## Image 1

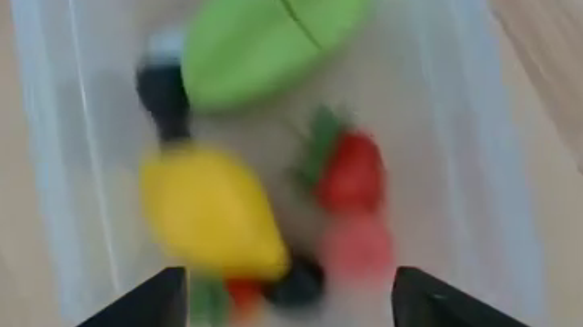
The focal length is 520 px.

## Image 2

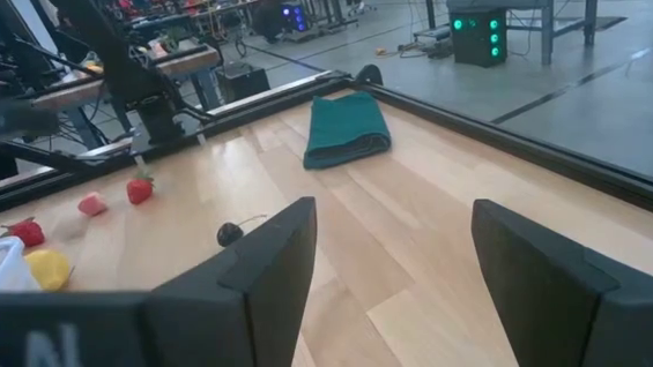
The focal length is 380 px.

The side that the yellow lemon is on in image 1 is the left.
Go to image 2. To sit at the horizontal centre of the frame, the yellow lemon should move right.
